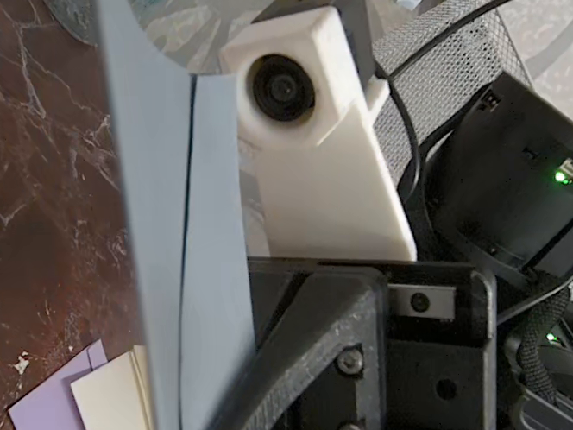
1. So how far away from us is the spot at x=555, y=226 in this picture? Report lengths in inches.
9.7
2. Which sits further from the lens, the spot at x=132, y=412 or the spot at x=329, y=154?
spot at x=132, y=412
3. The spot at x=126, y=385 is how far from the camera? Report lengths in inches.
16.2
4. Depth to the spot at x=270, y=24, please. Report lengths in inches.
6.7
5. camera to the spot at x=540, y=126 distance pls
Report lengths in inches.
9.3
